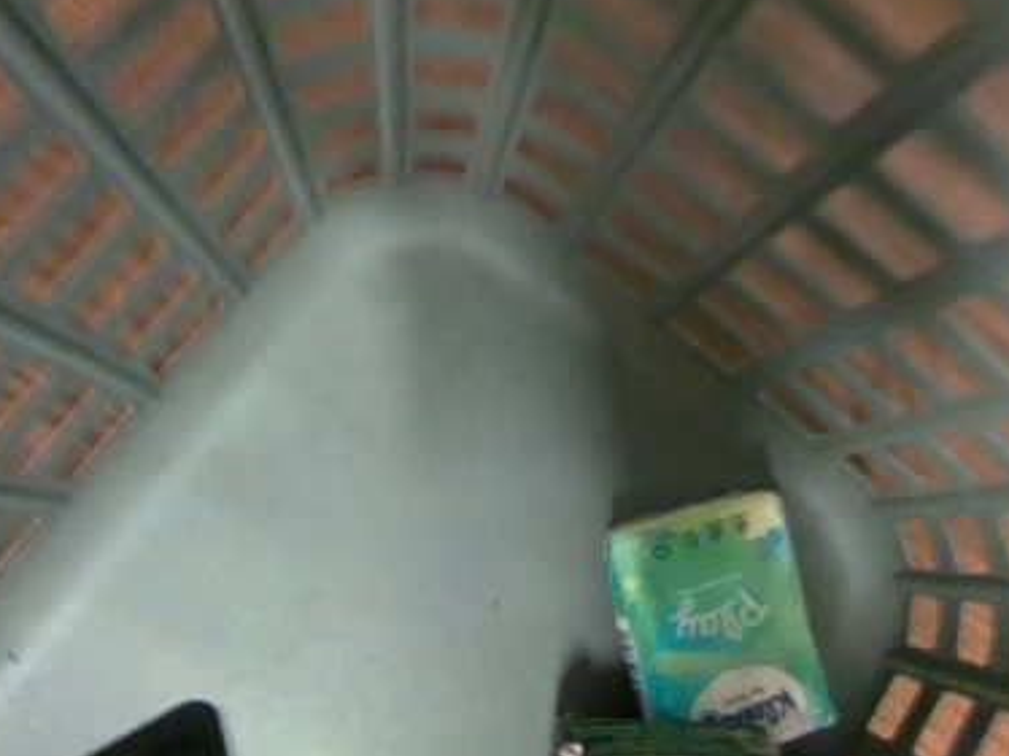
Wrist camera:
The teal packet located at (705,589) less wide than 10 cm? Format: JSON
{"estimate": true}

